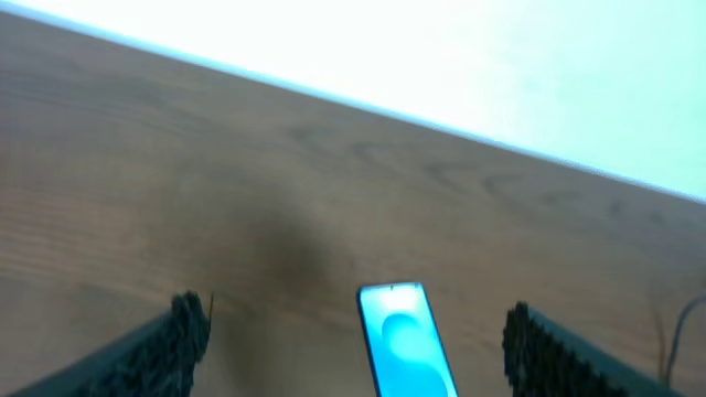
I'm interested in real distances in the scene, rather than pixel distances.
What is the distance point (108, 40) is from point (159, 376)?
0.557 metres

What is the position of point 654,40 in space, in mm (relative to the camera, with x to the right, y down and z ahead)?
(388, -206, 461)

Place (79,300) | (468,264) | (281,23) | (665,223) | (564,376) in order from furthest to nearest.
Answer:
1. (665,223)
2. (281,23)
3. (468,264)
4. (79,300)
5. (564,376)

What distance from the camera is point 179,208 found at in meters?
0.362

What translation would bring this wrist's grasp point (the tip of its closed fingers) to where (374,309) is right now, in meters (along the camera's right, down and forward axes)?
(0.019, 0.074, 0.254)

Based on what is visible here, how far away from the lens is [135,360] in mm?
71

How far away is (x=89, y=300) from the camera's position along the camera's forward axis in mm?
289

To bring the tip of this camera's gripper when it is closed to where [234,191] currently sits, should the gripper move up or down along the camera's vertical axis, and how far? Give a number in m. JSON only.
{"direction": "up", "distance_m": 0.042}

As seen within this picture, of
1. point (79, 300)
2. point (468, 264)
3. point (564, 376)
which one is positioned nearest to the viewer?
point (564, 376)

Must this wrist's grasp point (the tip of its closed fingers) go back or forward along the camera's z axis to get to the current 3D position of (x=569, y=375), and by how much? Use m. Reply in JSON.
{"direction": "back", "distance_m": 0.024}

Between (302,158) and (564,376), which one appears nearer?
(564,376)

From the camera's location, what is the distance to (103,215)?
334 millimetres

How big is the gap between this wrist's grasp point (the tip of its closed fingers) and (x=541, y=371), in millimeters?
46

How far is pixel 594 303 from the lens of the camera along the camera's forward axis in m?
0.449

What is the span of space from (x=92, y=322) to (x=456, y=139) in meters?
0.512

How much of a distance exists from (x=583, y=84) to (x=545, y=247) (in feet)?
0.804

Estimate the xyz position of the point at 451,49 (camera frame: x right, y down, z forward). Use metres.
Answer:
(0.130, -0.202, 0.482)

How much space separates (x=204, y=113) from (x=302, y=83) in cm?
15.2

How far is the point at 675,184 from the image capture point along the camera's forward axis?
0.668m

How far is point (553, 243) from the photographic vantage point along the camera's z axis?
0.496 metres

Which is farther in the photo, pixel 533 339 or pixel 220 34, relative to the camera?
pixel 220 34

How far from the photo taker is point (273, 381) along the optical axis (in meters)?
0.293

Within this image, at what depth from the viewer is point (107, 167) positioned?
0.367 meters

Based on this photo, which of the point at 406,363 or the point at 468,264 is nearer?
the point at 406,363

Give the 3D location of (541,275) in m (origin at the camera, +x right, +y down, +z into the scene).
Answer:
(0.235, 0.097, 0.452)

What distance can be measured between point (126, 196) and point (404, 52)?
38.0 cm

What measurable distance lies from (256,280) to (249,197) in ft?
0.322
